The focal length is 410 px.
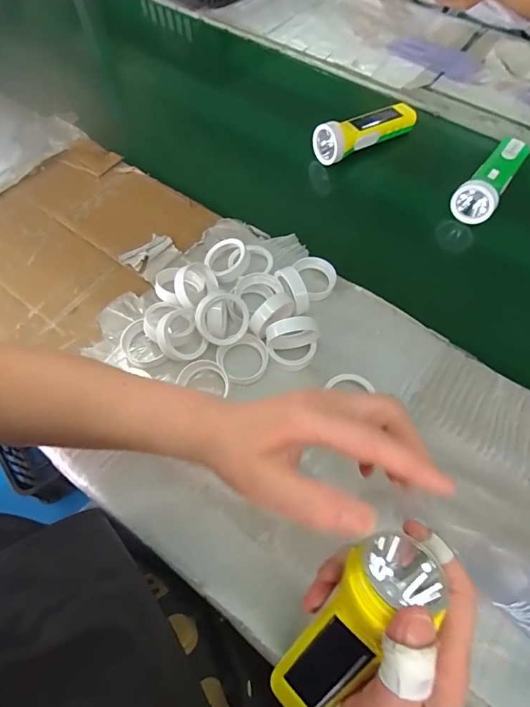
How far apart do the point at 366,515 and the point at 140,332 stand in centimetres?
31.9

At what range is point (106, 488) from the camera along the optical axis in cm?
36.8

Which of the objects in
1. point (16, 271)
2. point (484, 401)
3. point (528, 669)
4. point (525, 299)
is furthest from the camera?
point (525, 299)

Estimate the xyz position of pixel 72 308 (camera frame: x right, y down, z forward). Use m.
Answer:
(-0.219, -0.052, 0.463)

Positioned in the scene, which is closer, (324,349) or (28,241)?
(324,349)

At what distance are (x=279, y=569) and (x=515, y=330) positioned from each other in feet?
1.591

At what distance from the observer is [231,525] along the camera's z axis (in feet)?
1.140

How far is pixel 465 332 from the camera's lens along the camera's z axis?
63.1 cm

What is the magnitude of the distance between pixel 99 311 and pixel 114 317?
0.020 metres

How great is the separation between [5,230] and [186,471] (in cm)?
39.7

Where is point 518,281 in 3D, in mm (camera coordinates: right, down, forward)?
(355, -100, 567)

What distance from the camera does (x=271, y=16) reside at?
2.643 feet

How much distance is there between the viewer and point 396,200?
650 mm

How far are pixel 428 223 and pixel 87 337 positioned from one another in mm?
532

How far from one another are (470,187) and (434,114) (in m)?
0.228

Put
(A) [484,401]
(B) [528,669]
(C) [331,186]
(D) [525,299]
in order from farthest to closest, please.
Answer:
1. (C) [331,186]
2. (D) [525,299]
3. (A) [484,401]
4. (B) [528,669]

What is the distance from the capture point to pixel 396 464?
0.215 m

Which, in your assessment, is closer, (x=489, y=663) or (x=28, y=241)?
(x=489, y=663)

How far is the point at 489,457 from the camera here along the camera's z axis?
38.2 cm

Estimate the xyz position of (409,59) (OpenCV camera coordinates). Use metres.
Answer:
(0.261, -0.528, 0.726)

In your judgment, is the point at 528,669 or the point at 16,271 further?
the point at 16,271

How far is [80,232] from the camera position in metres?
0.515

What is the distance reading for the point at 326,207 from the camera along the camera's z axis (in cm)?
65.9
